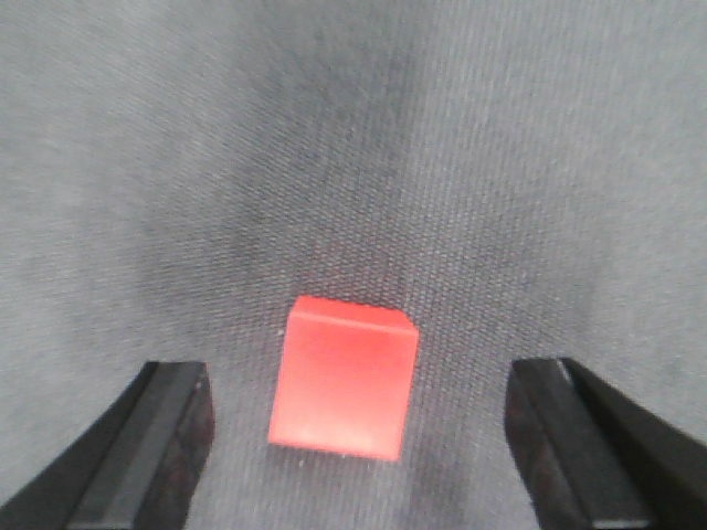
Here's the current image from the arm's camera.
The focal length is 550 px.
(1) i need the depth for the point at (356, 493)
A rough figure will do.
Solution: It's 7 in away.
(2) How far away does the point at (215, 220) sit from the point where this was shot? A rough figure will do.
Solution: Estimated at 7 in.
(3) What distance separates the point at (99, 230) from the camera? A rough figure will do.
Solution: 7 in or so.
